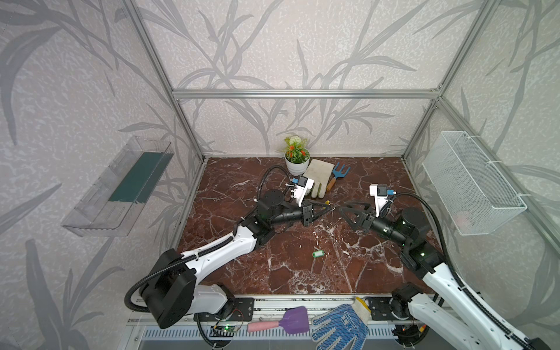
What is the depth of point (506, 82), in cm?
69.6
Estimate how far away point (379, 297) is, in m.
0.767
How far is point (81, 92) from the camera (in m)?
0.579
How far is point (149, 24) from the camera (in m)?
0.777
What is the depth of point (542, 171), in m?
0.589
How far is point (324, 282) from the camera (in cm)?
81.1
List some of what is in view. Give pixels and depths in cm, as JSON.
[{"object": "green key tag", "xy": [316, 254], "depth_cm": 87.9}, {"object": "aluminium frame rail", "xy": [177, 93], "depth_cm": 95.9}, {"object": "white pot with plant", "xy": [297, 155], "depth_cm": 102.8}, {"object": "blue dotted work glove", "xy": [351, 321], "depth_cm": 72.4}, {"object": "purple scoop pink handle", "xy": [295, 320], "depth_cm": 72.6}, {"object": "white wire mesh basket", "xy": [472, 201], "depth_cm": 79.7}]
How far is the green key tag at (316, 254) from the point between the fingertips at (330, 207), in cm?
29.1
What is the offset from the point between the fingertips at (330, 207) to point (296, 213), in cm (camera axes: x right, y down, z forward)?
-10.9, 1.2, -4.6
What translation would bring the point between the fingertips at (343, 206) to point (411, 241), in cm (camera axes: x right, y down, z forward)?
14.0, 6.7, -14.1
